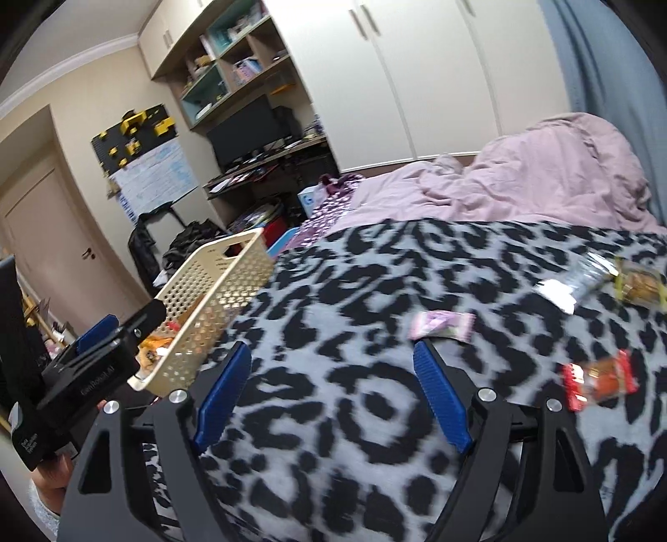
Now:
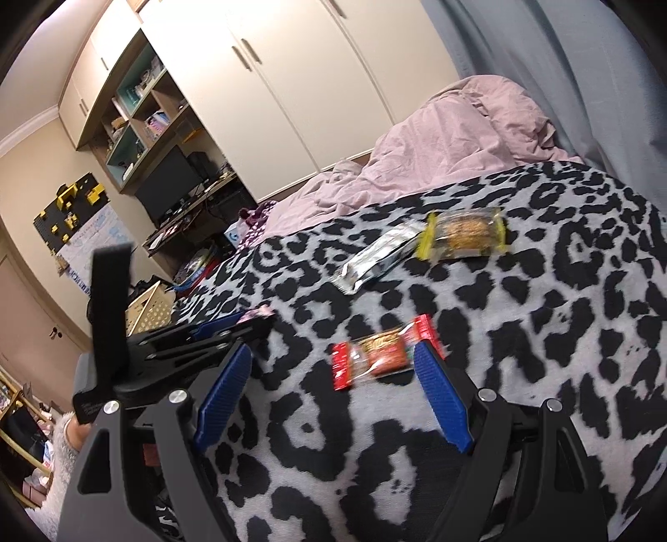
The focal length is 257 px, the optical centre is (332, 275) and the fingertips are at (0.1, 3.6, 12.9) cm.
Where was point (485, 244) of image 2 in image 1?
[653, 300]
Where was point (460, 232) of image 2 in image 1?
[645, 285]
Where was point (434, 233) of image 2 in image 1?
[624, 278]
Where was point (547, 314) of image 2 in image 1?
out of view
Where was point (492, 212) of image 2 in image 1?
[654, 272]
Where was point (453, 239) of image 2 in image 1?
[638, 289]
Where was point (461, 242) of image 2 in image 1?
[642, 293]
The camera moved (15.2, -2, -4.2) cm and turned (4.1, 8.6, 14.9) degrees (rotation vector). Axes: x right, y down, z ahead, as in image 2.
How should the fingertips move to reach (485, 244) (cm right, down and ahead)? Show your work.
In image 1: (653, 300)
Lens distortion: too large to triangulate
Estimated depth ≈ 16.4 cm
Right of the camera ≈ 11.2 cm
Down from the camera ≈ -2.2 cm
From the fingertips = (right, down, depth) - fingertips = (11.2, -2.2, 16.4) - (0.1, 3.6, 12.9) = (11.1, -5.8, 3.5) cm
Is that point where the fingertips would close? no
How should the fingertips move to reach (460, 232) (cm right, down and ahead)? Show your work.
In image 1: (645, 285)
Lens distortion: too large to triangulate
Estimated depth ≈ 17.0 cm
Right of the camera ≈ 9.4 cm
Down from the camera ≈ -3.1 cm
From the fingertips = (right, down, depth) - fingertips = (9.4, -3.1, 17.0) - (0.1, 3.6, 12.9) = (9.3, -6.7, 4.1) cm
Is that point where the fingertips would close? no
